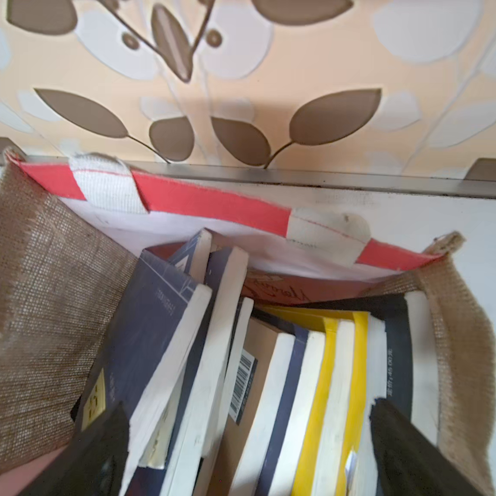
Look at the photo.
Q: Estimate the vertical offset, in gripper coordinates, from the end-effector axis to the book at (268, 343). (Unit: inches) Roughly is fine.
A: 2in down
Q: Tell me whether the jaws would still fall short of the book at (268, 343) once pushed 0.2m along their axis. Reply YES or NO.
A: NO
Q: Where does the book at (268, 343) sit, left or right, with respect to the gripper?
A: right
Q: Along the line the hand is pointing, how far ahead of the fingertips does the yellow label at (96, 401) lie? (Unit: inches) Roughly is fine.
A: 3in
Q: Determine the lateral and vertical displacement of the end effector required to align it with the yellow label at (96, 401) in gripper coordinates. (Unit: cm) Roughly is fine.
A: 11cm left; 10cm down
